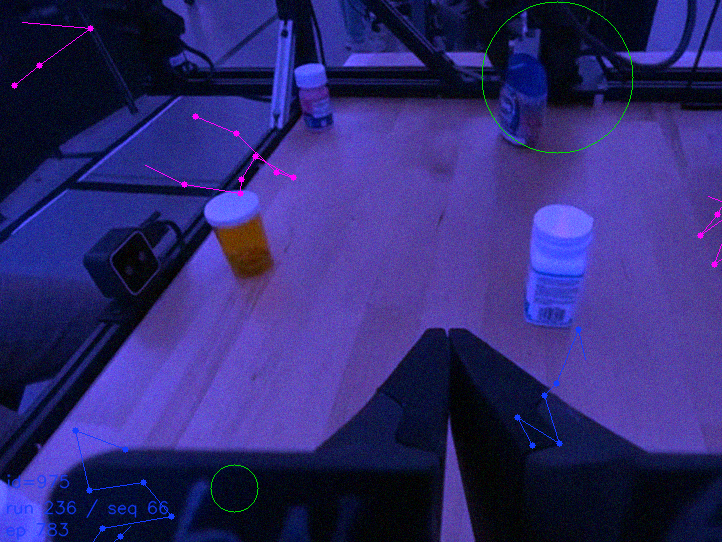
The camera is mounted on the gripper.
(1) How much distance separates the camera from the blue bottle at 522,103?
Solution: approximately 53.7 centimeters
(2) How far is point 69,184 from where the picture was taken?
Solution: approximately 303.3 centimeters
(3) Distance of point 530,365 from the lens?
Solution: approximately 33.8 centimeters
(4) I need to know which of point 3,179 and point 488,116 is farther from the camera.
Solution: point 3,179
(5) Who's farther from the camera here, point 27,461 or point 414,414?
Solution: point 27,461
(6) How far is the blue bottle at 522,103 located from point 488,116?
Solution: approximately 10.3 centimeters
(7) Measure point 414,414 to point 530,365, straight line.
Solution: approximately 29.9 centimeters
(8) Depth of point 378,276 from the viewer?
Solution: approximately 43.3 centimeters
